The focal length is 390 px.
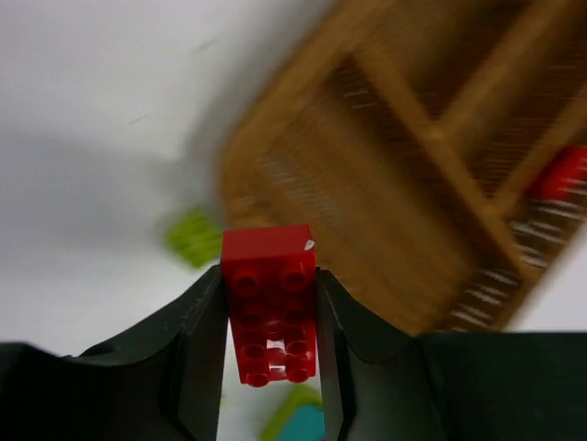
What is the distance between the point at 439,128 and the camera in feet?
0.841

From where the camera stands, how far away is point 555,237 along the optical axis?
34.6 centimetres

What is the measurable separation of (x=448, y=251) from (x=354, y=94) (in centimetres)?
17.4

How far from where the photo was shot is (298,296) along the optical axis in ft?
0.437

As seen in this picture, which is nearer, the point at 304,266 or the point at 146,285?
the point at 304,266

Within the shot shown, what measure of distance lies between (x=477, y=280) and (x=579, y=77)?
7.52 inches

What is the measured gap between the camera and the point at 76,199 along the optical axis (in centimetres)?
23.3

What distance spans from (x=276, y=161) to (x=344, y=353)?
20.5 cm

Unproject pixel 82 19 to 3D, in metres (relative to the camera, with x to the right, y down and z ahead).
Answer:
(-0.116, -0.111, 0.212)

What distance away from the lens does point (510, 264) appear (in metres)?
0.327

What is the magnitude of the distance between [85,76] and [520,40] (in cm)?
27.6

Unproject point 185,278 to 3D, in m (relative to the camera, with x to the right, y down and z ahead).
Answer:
(-0.076, 0.041, 0.272)

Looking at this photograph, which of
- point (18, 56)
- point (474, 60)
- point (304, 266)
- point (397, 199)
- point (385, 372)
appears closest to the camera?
point (385, 372)

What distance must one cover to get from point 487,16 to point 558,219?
7.47 inches

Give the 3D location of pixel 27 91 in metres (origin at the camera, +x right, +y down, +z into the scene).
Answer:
(-0.146, -0.071, 0.211)

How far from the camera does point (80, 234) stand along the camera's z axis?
23.9 centimetres

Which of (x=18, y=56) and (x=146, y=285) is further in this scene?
(x=146, y=285)

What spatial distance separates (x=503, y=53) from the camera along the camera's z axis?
258 mm

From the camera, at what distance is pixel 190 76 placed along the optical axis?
24.1cm

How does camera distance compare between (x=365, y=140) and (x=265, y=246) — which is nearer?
(x=265, y=246)

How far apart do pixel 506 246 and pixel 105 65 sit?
310 millimetres

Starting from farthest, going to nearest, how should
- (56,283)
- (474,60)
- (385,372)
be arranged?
(474,60) → (56,283) → (385,372)

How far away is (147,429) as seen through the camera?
0.203ft
